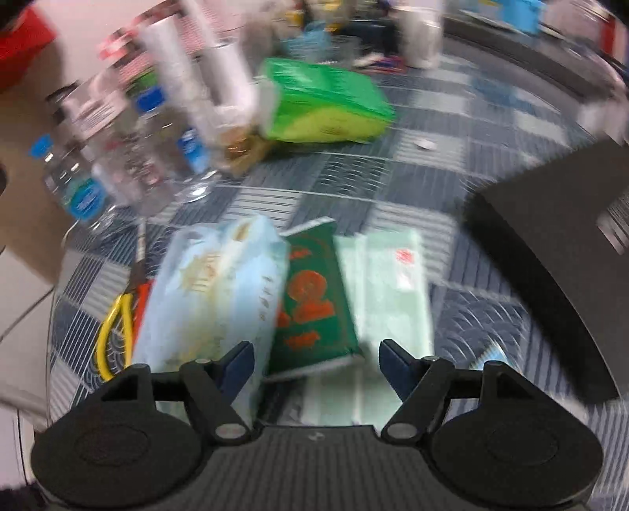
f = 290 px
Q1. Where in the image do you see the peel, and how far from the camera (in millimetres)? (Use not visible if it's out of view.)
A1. not visible

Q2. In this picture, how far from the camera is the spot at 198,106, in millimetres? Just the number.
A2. 303

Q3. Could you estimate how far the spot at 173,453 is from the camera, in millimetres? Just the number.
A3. 50

